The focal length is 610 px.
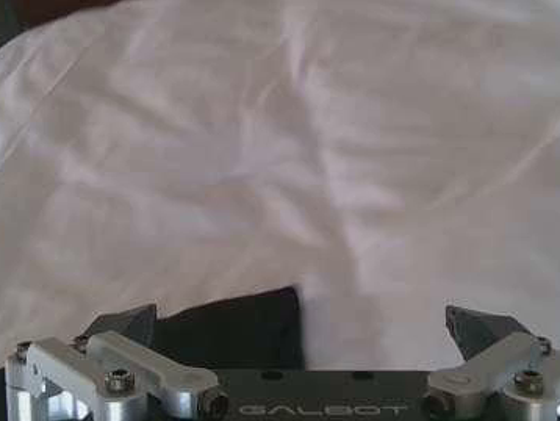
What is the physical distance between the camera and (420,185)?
44.5cm

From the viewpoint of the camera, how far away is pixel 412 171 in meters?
0.47

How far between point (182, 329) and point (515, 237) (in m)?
0.20

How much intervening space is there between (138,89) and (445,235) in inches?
22.46

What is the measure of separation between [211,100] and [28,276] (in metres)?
0.29

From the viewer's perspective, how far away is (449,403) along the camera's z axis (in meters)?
0.13

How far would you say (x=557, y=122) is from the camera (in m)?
0.44

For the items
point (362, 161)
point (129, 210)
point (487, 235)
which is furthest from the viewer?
point (129, 210)

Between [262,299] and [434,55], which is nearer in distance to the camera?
[262,299]

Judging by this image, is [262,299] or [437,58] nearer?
[262,299]

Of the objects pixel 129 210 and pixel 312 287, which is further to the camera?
pixel 129 210

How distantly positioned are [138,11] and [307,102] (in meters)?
0.83

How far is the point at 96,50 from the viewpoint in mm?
1120

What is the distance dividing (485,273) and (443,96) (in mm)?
244

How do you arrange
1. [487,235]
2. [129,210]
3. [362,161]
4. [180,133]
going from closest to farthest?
[487,235] < [362,161] < [129,210] < [180,133]

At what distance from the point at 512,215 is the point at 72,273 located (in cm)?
34.5

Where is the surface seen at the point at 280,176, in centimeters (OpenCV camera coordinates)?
(0.1, -3.1, 53.5)

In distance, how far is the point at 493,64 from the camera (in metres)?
0.56

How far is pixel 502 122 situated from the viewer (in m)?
0.47

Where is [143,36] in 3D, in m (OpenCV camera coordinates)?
(-0.249, -0.317, 1.097)

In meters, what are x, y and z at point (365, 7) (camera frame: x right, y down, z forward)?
(0.112, -0.268, 0.793)

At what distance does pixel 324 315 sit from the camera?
376 mm

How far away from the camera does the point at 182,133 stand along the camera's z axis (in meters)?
0.66
